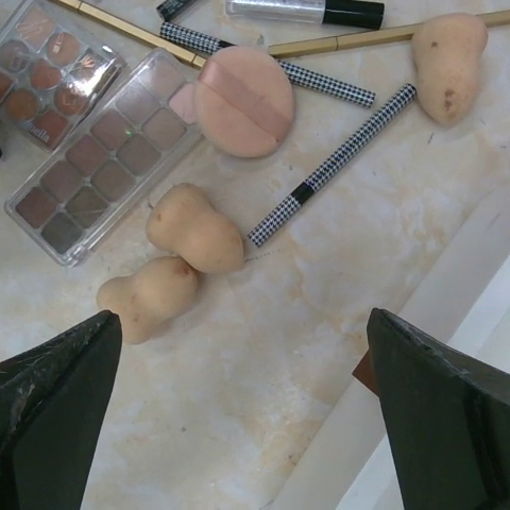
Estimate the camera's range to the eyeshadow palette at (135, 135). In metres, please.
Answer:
about 0.268 metres
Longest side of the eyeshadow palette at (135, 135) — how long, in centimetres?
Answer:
about 13.1 centimetres
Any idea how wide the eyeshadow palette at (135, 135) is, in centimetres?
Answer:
about 5.6 centimetres
